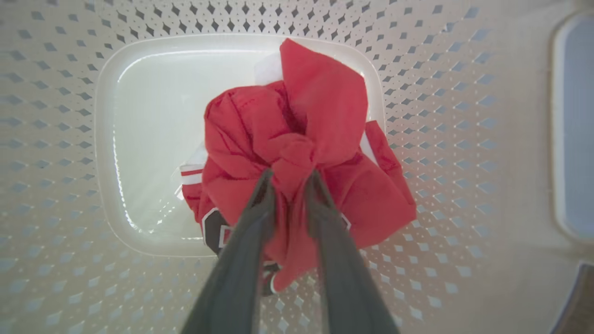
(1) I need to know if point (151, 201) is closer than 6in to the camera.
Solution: nope
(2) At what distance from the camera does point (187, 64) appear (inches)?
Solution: 8.4in, roughly.
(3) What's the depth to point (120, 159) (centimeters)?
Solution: It's 20.7cm away.
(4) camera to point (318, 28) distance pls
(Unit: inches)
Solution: 7.6in from the camera.
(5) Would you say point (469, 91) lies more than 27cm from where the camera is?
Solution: nope
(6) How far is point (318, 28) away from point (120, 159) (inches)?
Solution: They're about 8.4in apart.
